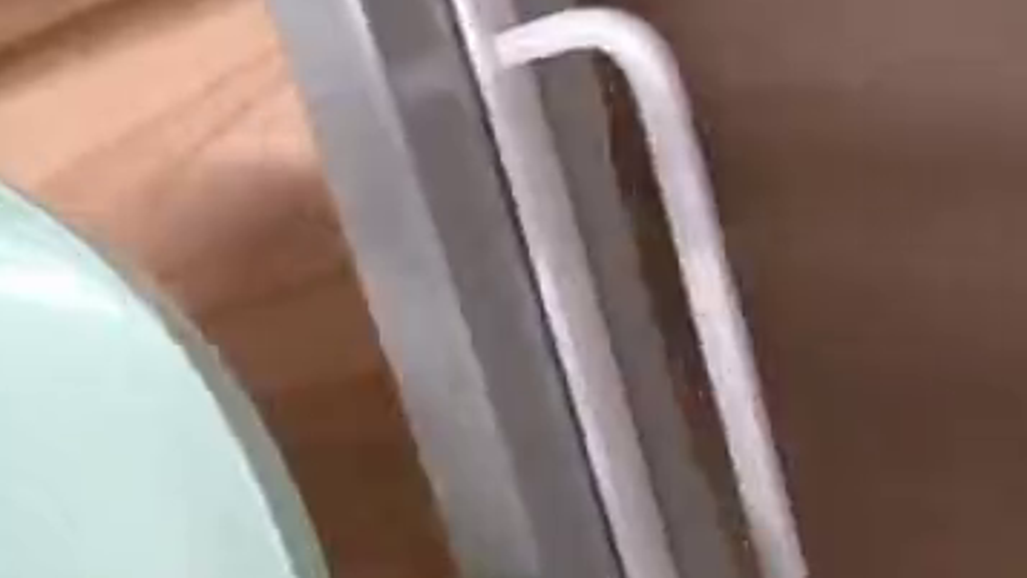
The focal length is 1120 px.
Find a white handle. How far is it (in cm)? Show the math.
Pixel: (501, 44)
Opposite edges: (571, 383), (745, 331)
Size in the image = √((745 − 571)² + (383 − 331)²) = 182 px
Actual size ≈ 3.7 cm
Depth = focal length × actual size / size in the image = 1120 × 3.7 / 182 = 22.8 cm
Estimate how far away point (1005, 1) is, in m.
0.398
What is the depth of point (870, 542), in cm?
48.8
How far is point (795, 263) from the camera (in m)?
0.458
